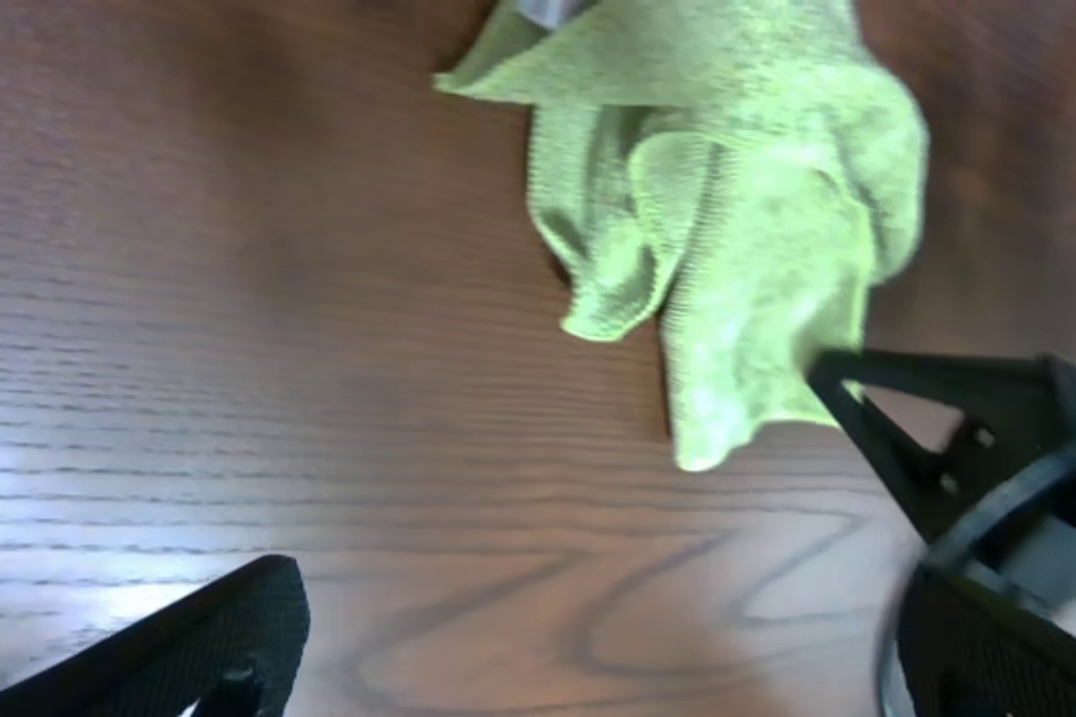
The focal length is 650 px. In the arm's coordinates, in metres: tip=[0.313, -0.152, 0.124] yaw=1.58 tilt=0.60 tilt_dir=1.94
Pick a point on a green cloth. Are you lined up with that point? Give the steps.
Green cloth: at (726, 153)
Going straight down, the gripper lands at: (361, 373)
Offset right in the image ≈ 0.107 m
Offset up in the image ≈ 0.070 m
Image right, in the arm's axes = (cos(yaw), sin(yaw)) = (cos(1.58), sin(1.58)) = (-0.009, 1.000)
Image up, in the arm's axes = (-sin(yaw), cos(yaw)) = (-1.000, -0.009)
Move = offset right × image right + offset up × image up = 0.107 × (-0.009, 1.000) + 0.070 × (-1.000, -0.009) = (-0.071, 0.106) m
New position = tip + move = (0.313, -0.152) + (-0.071, 0.106) = (0.242, -0.046) m
Length of the move = √((-0.071)² + 0.106²) = 0.128 m
Lined up (within 0.02 m)? 0.128 ≥ 0.02, so no
